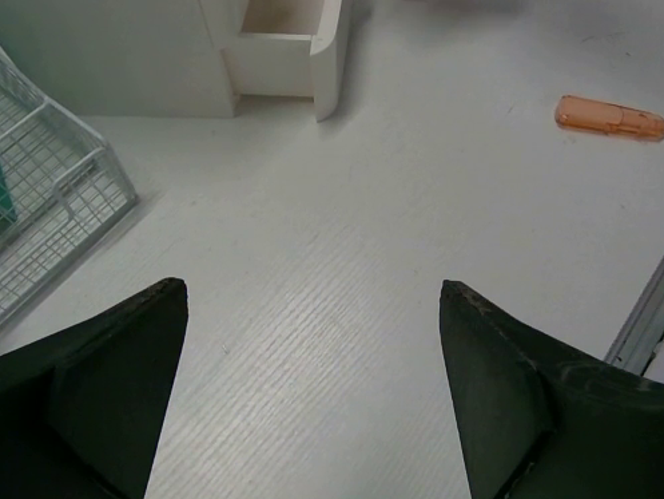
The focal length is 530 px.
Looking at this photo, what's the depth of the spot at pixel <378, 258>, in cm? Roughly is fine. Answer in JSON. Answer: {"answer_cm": 39}
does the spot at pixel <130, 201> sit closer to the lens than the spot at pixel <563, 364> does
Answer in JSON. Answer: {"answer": false}
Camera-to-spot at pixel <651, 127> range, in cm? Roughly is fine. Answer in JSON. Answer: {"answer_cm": 41}
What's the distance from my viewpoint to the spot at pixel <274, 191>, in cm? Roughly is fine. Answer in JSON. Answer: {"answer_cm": 41}
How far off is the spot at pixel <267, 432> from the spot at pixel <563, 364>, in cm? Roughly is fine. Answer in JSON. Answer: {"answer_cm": 28}
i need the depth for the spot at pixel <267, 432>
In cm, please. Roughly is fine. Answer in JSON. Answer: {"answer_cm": 34}
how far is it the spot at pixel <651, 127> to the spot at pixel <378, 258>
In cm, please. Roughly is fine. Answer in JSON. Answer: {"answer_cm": 25}
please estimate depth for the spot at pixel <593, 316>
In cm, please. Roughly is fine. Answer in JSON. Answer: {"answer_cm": 36}
